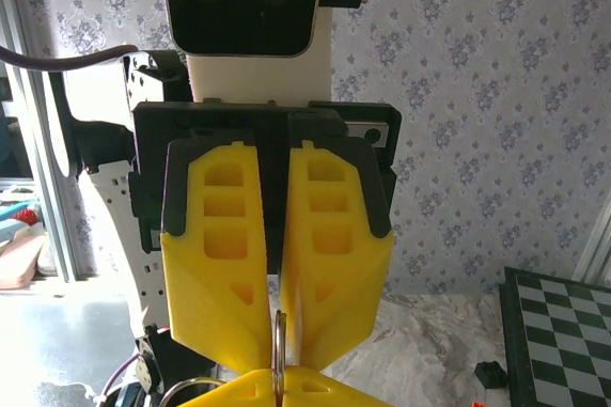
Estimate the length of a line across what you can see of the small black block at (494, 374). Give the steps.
Real size ≈ 4.3 cm
Edges: (475, 374), (506, 374)
Size in the image = 506 - 475 = 31 px
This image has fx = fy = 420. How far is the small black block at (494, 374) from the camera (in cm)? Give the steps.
Distance from the camera = focal length × real size / size in the image = 420 × 4.3 / 31 = 58.3 cm
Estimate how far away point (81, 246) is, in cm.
77.9
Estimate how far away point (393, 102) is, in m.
0.68
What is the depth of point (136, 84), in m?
0.28
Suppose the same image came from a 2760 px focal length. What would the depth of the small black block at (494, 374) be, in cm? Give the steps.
Distance from the camera = focal length × real size / size in the image = 2760 × 4.3 / 31 = 382.8 cm
